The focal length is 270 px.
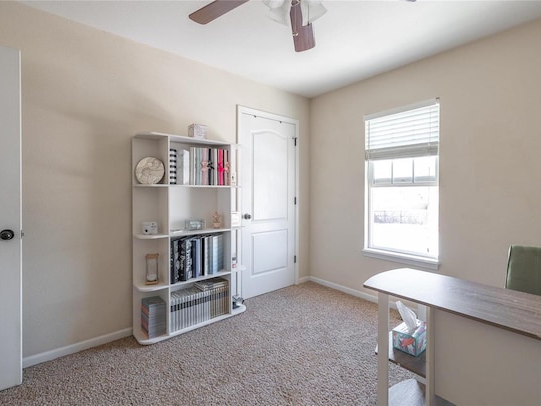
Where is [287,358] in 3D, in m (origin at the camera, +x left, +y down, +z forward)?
(-0.13, 1.16, 2.03)

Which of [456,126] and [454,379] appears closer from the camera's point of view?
[454,379]

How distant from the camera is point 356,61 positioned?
8.82ft

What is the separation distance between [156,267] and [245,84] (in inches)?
85.3

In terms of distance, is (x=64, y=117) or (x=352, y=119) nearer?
(x=64, y=117)

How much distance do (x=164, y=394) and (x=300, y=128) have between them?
314 cm

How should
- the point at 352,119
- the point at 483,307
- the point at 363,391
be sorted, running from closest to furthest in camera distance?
the point at 483,307, the point at 363,391, the point at 352,119

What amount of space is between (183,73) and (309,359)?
8.95 ft

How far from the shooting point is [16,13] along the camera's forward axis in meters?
1.84

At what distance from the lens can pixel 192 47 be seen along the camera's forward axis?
2.44 m

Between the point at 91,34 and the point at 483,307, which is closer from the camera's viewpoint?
the point at 483,307

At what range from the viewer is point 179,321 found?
92.9 inches

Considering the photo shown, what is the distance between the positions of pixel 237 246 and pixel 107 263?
1.26m

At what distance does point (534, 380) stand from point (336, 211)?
2.52m

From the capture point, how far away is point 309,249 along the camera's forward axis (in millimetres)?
3812

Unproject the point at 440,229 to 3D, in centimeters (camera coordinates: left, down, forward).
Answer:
(-159, 25, 257)

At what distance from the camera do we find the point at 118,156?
7.47ft

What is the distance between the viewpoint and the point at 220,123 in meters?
2.91

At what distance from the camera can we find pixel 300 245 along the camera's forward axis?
3713 millimetres

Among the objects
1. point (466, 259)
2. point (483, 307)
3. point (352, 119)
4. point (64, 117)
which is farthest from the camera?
point (352, 119)

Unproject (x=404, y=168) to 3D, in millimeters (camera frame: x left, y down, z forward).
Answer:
(-1394, -360, 2861)

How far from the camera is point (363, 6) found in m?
1.90

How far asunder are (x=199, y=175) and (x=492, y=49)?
2.68 m
